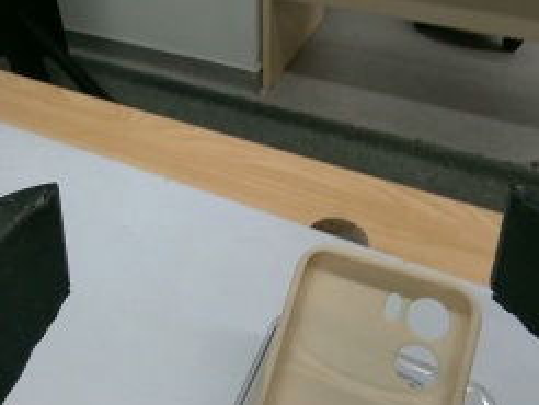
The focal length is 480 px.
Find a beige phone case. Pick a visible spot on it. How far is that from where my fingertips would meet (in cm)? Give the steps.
Where the fingertips would meet: at (273, 199), depth ≈ 11.2 cm
Beige phone case: at (371, 314), depth ≈ 21.6 cm
Forward = object depth − fingertip depth = 21.6 − 11.2 = 10.4 cm
Right of the fingertips ≈ 5.3 cm
Down from the fingertips ≈ 5.8 cm
Total distance = √(forward² + right² + down²) = √(10.4² + 5.3² + 5.8²) = 13.0 cm
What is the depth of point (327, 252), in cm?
22.0
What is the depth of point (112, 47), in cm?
181.3
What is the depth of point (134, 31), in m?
1.717
